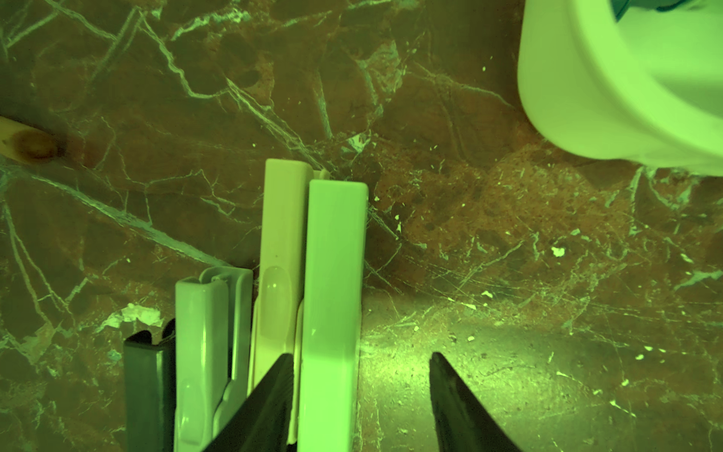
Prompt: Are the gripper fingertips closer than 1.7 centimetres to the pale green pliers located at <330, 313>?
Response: no

